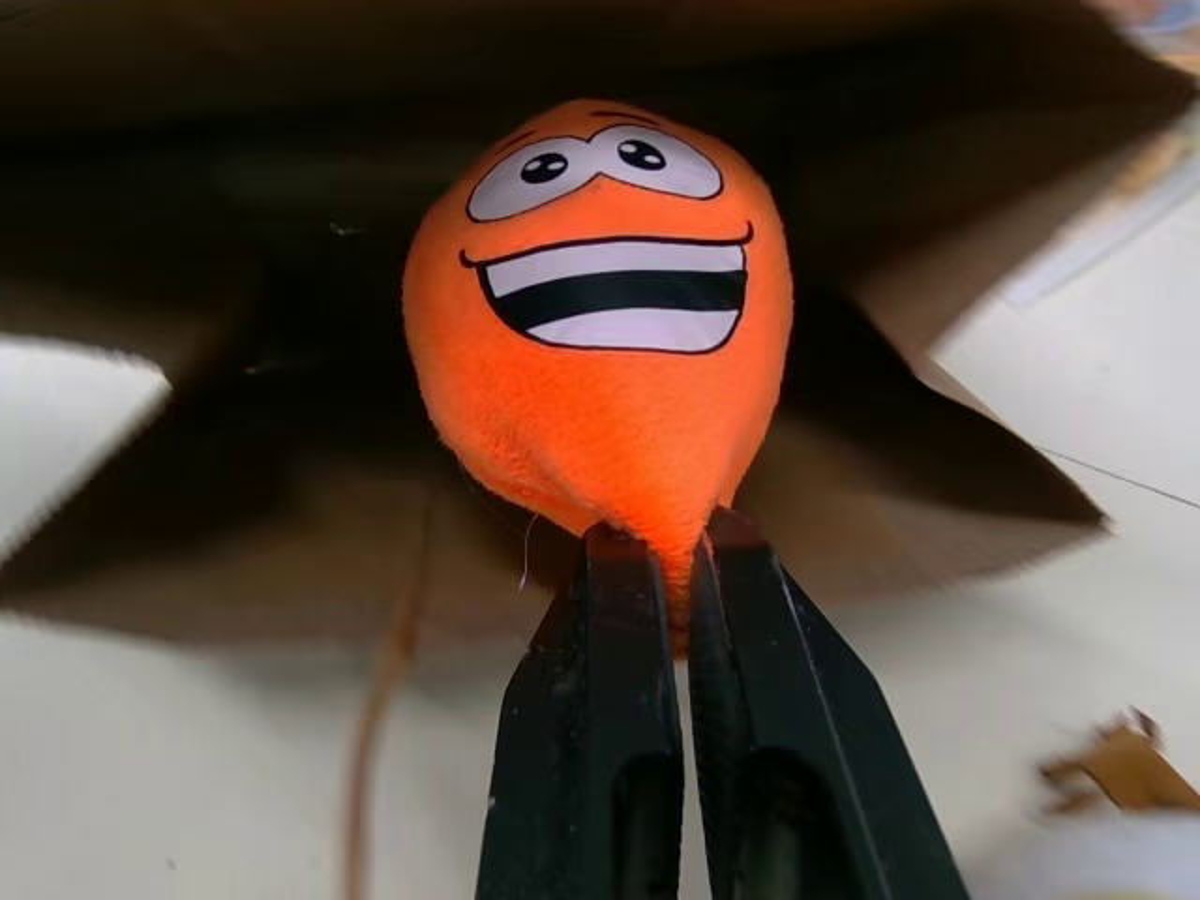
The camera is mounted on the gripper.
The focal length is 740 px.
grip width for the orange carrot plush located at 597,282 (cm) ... 6.5
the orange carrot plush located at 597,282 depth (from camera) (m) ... 0.106
